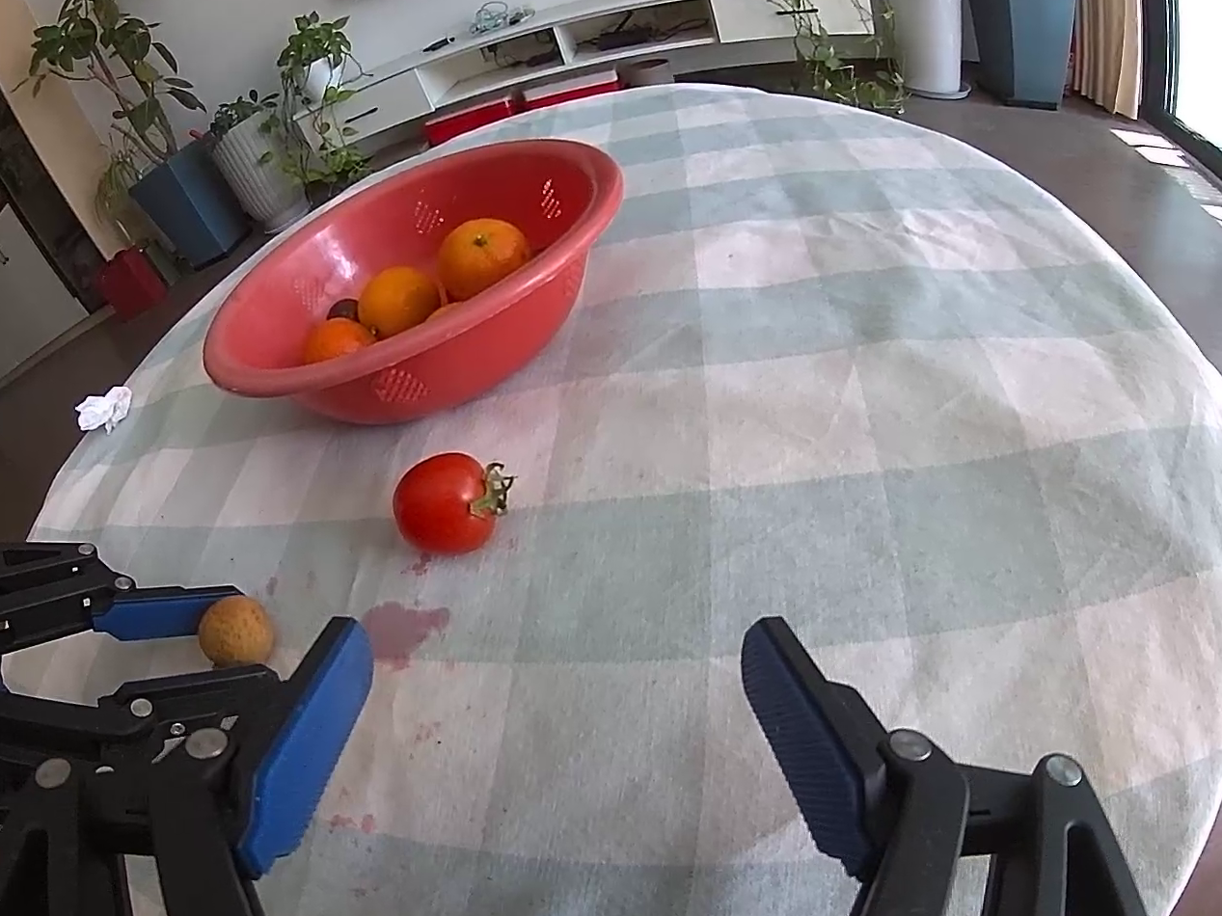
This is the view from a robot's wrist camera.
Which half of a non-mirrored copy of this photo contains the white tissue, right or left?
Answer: Left.
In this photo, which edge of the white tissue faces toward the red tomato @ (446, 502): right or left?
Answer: Right.
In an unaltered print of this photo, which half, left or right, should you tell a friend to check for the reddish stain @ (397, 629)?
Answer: Left.
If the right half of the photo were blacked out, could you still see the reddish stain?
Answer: Yes.
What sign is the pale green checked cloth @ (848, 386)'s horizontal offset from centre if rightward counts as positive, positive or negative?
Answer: Positive.
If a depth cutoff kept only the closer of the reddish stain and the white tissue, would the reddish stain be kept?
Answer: Yes.
